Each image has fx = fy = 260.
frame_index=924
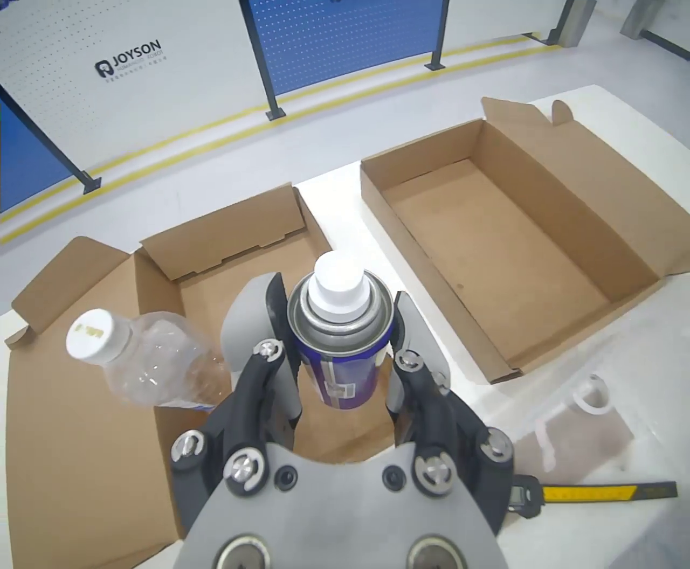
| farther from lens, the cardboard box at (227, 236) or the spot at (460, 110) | The spot at (460, 110) |
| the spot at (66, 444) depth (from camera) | 24.7 cm |
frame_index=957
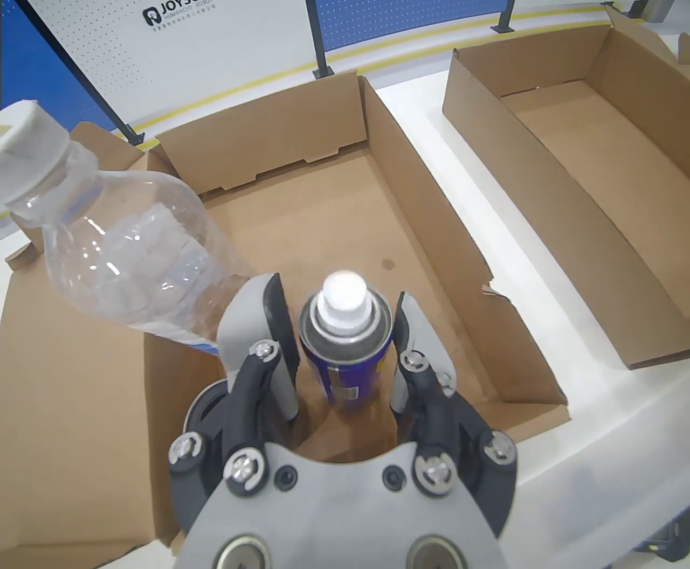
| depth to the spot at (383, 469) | 6.1 cm |
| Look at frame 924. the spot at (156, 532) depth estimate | 19.0 cm |
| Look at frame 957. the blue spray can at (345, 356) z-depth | 10.2 cm |
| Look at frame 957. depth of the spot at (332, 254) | 24.2 cm |
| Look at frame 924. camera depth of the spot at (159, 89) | 156.9 cm |
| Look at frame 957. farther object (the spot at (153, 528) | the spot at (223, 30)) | The spot at (223, 30) |
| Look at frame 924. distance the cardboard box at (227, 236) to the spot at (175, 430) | 23.3 cm |
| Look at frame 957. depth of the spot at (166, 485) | 13.5 cm |
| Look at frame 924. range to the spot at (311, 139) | 179.0 cm |
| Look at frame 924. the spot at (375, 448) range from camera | 23.3 cm |
